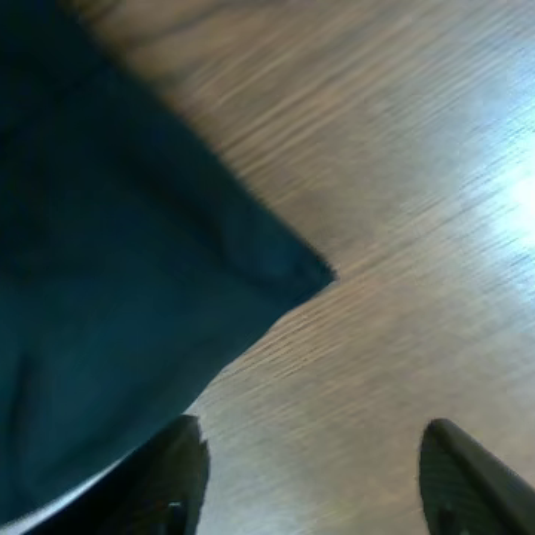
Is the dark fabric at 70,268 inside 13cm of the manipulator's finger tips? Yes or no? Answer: Yes.
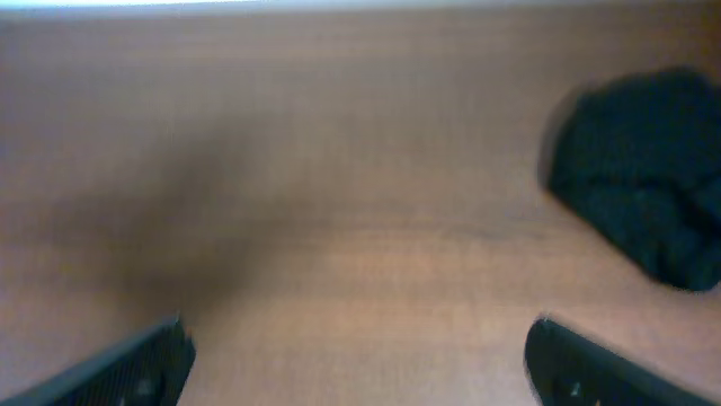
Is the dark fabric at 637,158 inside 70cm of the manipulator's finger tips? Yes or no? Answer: Yes.
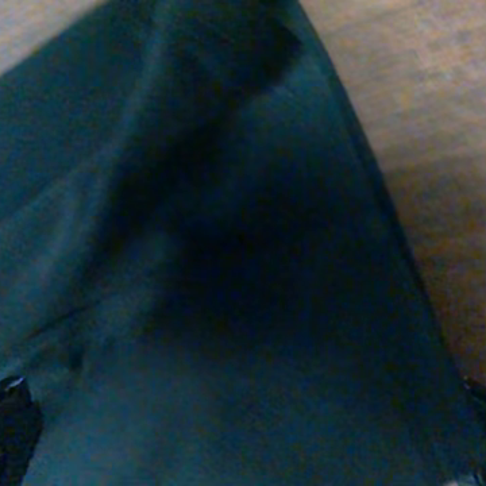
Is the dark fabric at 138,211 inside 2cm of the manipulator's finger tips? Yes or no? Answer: No.
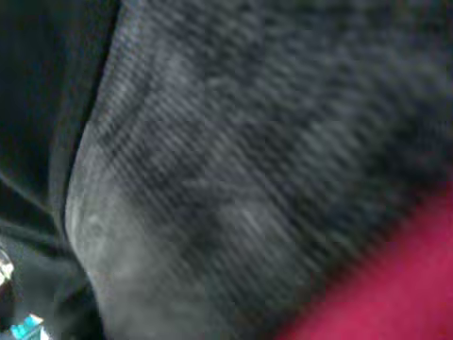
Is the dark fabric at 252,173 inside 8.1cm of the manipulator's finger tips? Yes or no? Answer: Yes.
